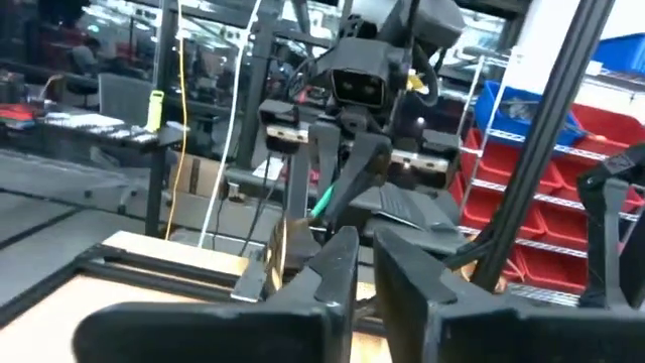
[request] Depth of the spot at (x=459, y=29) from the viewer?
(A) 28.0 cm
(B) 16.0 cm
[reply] A
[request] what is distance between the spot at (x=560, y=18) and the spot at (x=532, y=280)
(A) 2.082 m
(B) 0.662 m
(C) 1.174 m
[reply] A
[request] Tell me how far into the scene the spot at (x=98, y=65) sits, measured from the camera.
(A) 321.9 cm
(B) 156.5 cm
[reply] A
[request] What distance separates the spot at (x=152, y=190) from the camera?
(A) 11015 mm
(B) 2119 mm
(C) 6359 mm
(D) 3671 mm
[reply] B
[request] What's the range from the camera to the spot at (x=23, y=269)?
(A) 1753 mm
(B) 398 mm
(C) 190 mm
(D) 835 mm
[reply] A
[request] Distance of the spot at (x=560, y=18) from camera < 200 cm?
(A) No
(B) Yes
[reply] A
